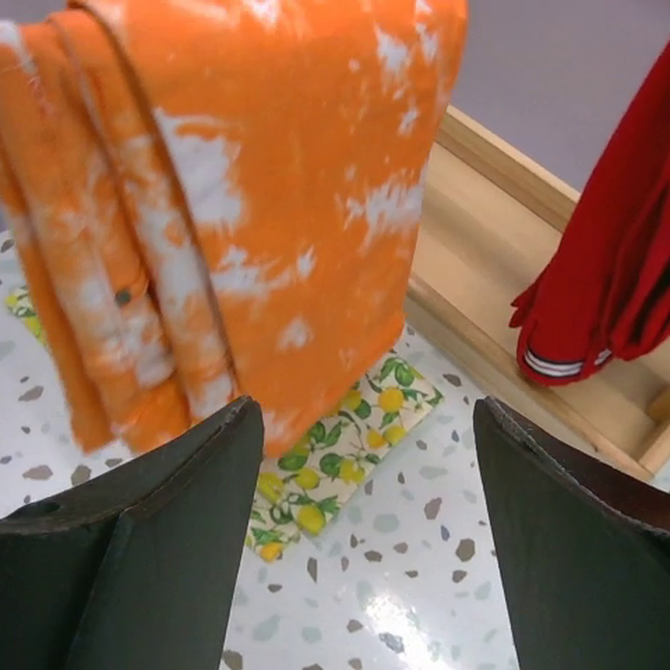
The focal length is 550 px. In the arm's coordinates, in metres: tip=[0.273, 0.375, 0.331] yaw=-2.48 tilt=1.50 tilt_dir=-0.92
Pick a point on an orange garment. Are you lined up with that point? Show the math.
Orange garment: pixel (210, 161)
Spot straight below the gripper: (339, 613)
Offset right in the image ≈ -0.063 m
Offset up in the image ≈ 0.116 m
Image right, in the arm's axes = (cos(yaw), sin(yaw)) = (cos(-2.48), sin(-2.48)) = (-0.789, -0.614)
Image up, in the arm's axes = (-sin(yaw), cos(yaw)) = (0.614, -0.789)
Move = offset right × image right + offset up × image up = -0.063 × (-0.789, -0.614) + 0.116 × (0.614, -0.789) = (0.121, -0.053) m
New position = tip + move = (0.273, 0.375) + (0.121, -0.053) = (0.394, 0.322) m
Length of the move = √(0.121² + (-0.053)²) = 0.132 m
Lined up (within 0.02 m)? 0.132 ≥ 0.02, so no
